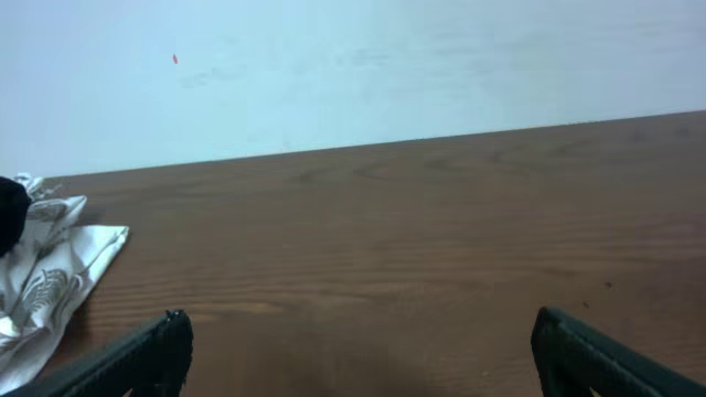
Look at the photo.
Is the dark garment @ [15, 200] leftward or rightward of the gripper? -> Left, I think.
Along the approach axis only, how far from the fingertips to the dark garment? -> 21.2 cm or so.
